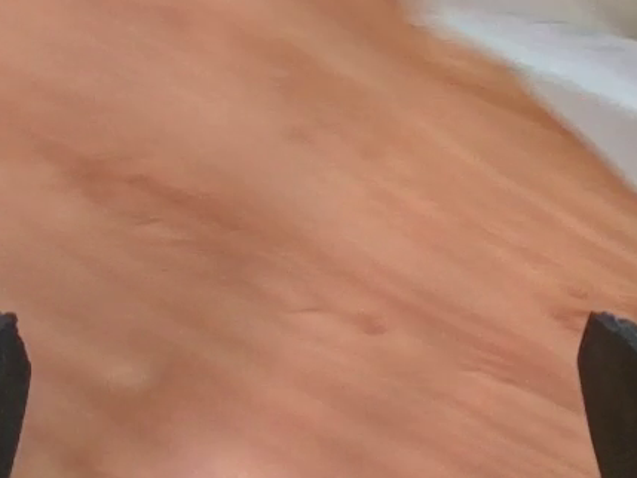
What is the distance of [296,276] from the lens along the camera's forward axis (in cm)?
44.7

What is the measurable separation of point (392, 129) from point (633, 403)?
350 millimetres

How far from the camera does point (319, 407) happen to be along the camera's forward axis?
0.44m

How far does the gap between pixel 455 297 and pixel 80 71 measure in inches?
8.10

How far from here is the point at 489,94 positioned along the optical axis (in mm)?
483

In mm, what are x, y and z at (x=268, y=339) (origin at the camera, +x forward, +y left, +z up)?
(440, 23, -46)

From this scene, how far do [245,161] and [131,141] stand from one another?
0.05 m

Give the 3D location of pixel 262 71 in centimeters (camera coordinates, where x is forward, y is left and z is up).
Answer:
(45.7, 2.7, 8.0)

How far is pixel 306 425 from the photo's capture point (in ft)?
1.44

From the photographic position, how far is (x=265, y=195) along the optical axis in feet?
1.47

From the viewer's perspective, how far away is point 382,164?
46.5 cm

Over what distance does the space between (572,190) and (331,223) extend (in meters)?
0.13

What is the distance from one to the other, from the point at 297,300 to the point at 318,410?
0.168 feet

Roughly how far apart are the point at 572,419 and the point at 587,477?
0.03 meters

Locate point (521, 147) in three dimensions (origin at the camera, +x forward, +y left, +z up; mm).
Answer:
(483, -102, 46)

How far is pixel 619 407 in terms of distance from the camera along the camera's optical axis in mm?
131

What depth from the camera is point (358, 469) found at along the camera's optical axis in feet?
1.45

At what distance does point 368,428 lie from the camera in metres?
0.45
